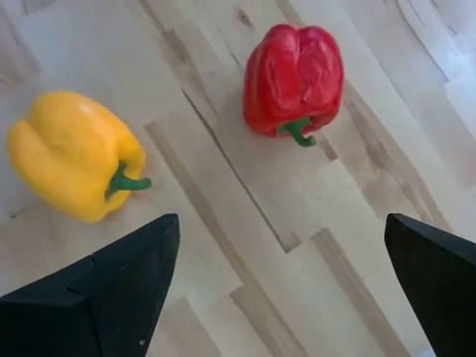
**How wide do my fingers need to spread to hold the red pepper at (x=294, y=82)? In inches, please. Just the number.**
2.7

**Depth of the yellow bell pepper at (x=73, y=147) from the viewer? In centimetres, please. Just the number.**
19.2

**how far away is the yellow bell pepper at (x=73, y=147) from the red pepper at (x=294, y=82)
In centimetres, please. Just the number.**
14.5

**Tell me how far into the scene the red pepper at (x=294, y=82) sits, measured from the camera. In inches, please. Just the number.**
8.7

